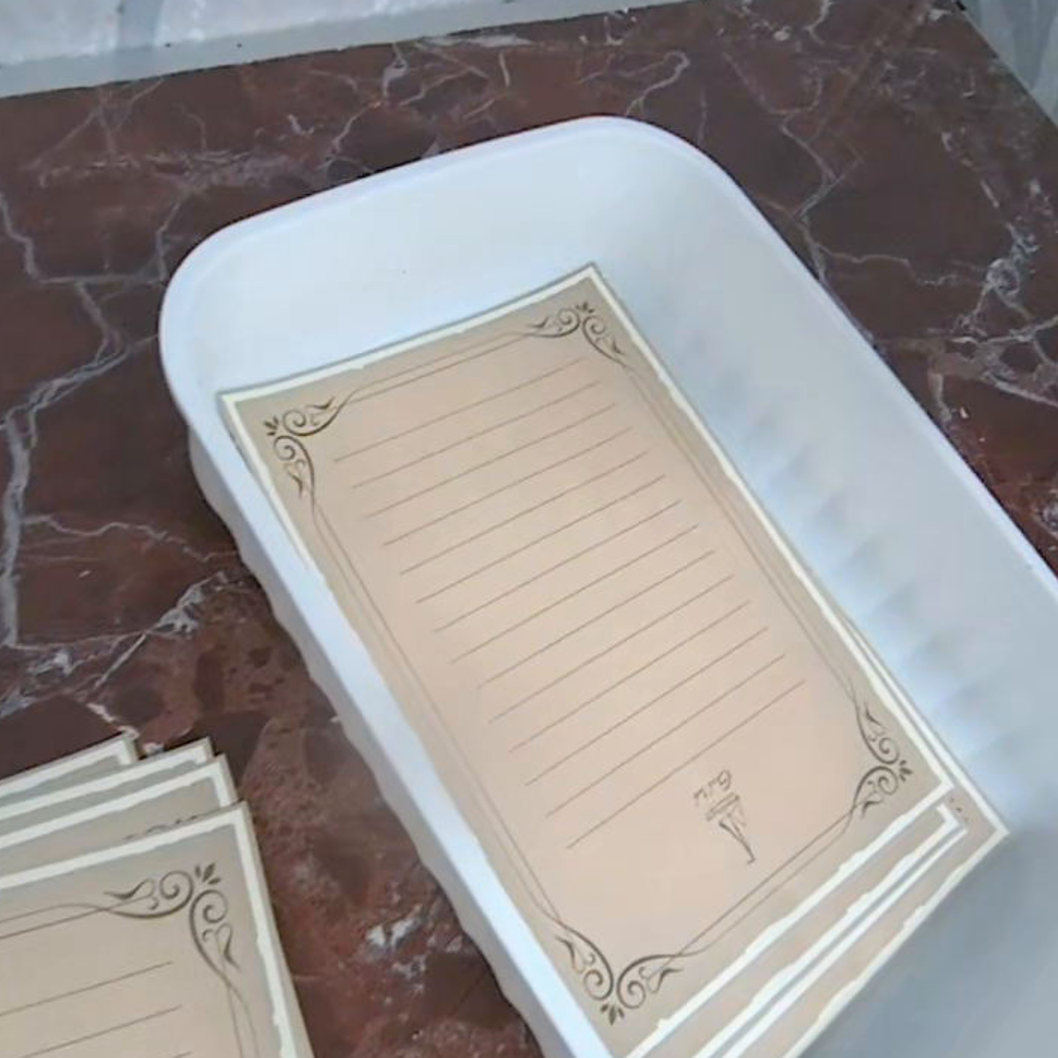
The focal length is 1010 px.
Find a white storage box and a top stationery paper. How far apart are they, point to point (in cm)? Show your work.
White storage box: pixel (998, 1040), depth ≈ 33.8 cm
Top stationery paper: pixel (678, 746), depth ≈ 37.0 cm
Offset in the image plane ≈ 13.4 cm
Depth offset = 37.0 - 33.8 = 3.2 cm
Total distance = √(offset in the image plane² + depth offset²) = √(13.4² + 3.2²) = 13.8 cm
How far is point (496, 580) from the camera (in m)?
0.376
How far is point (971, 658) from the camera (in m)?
0.398
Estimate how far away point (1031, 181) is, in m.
0.620
